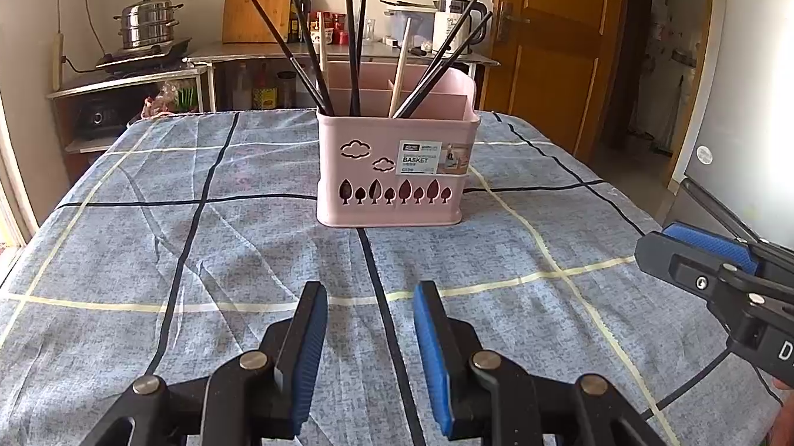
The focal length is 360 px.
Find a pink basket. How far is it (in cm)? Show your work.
Position in the image: (397, 173)
Endpoints: (320, 144), (471, 146)
Size in the image = sqrt((471 - 320)^2 + (146 - 144)^2) = 151 px
True size ≈ 13.9 cm
Depth = focal length * true size / size in the image = 360 * 13.9 / 151 = 33.1 cm
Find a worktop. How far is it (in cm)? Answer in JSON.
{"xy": [154, 258], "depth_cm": 27.9}
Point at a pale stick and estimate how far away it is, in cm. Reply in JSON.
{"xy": [399, 70], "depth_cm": 32.9}
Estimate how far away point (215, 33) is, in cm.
146.6
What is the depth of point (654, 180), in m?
2.314
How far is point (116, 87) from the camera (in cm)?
116.9
